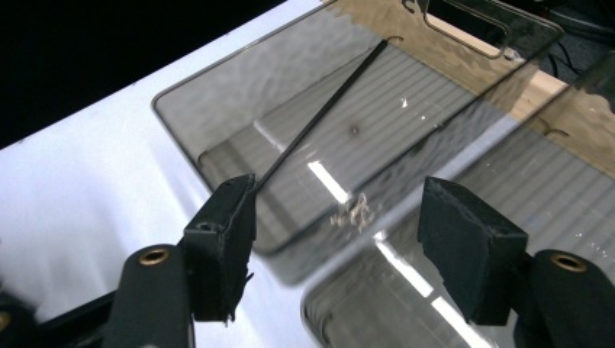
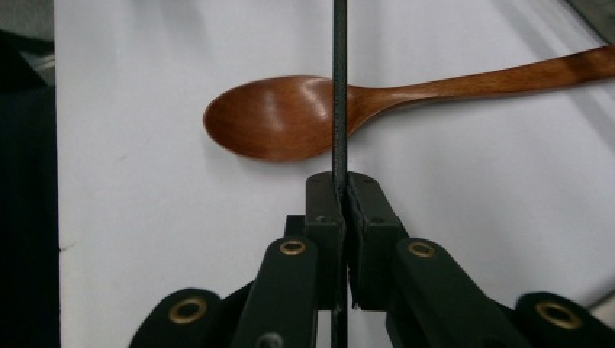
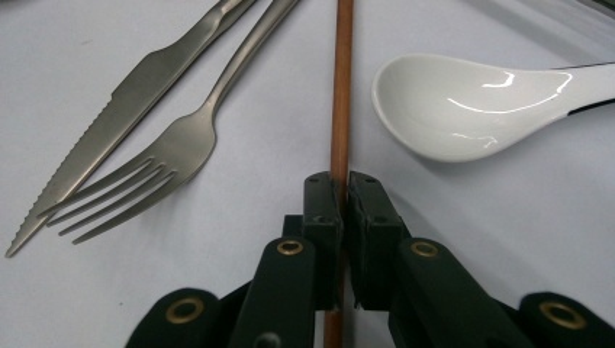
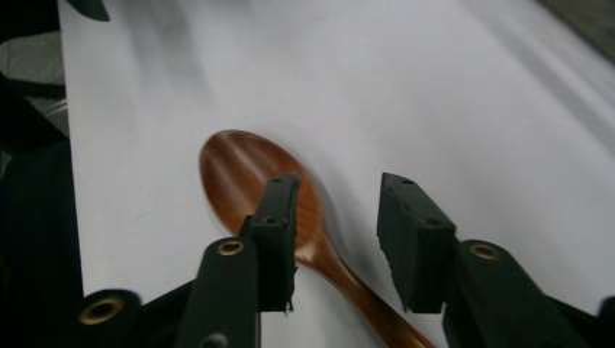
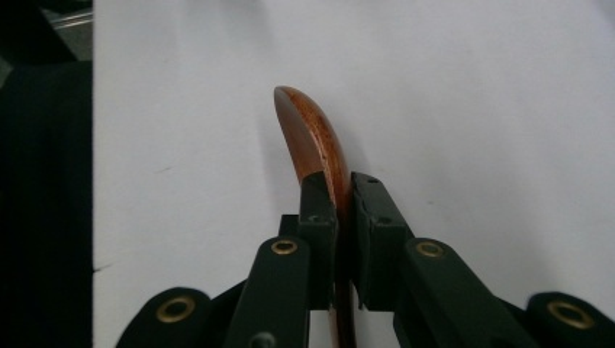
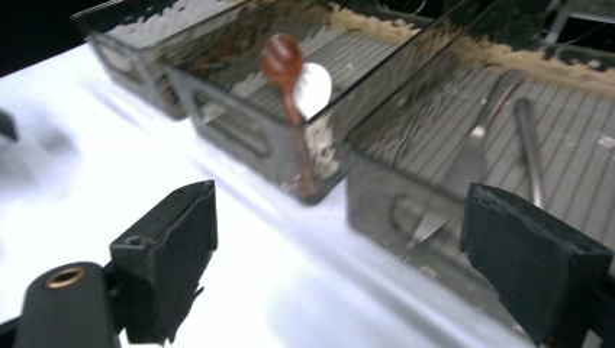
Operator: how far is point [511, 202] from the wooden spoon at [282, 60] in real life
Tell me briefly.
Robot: Roughly 0.26 metres.
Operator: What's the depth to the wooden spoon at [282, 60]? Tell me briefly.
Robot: 0.30 metres, roughly.
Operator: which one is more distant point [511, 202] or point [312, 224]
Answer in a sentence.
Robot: Point [312, 224] is the farther one.
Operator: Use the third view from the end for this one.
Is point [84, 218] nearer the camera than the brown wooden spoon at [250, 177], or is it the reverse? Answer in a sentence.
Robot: The brown wooden spoon at [250, 177] sits closer.
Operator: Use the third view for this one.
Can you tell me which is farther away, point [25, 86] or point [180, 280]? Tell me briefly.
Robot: point [25, 86]
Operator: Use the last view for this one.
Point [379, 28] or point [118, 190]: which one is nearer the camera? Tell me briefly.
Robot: Looks like point [118, 190].
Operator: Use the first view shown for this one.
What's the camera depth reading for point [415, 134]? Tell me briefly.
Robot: Close to 0.28 metres.
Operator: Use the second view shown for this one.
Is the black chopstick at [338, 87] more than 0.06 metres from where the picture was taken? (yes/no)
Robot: yes
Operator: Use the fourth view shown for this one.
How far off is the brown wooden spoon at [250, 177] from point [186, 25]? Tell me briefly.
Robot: Estimated: 0.14 metres.
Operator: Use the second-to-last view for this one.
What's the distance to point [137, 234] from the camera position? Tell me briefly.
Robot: 0.12 metres.
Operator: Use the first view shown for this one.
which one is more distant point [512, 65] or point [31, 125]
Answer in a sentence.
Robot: I'd go with point [31, 125].
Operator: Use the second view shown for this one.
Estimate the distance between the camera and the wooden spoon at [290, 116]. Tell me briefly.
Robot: 0.14 metres or so.
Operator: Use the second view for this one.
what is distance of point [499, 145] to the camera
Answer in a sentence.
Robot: The depth is 0.13 metres.
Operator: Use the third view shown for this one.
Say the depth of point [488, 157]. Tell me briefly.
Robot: Estimated at 0.12 metres.
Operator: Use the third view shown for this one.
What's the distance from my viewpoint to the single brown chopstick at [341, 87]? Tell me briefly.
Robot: Roughly 0.12 metres.
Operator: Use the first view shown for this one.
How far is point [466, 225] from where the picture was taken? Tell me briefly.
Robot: About 0.08 metres.
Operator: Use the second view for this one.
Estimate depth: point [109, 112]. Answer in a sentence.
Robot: The camera is 0.16 metres from point [109, 112].
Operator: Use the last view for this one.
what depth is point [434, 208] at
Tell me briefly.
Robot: 0.14 metres from the camera.
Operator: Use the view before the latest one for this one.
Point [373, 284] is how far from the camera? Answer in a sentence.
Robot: It's 0.07 metres away.
